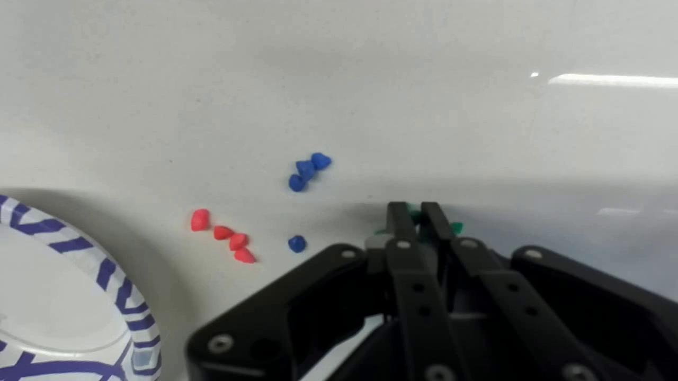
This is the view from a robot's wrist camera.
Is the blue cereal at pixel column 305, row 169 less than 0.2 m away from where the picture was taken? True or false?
True.
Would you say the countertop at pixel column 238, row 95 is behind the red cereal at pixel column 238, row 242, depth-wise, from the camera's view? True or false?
False.
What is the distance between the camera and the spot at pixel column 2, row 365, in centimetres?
I'd estimate 22 cm.
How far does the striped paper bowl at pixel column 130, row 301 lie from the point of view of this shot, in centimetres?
Looks like 17 cm.
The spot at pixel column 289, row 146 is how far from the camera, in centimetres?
Estimated at 17 cm.
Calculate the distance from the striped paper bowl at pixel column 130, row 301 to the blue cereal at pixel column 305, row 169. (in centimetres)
Somewhere around 9 cm.
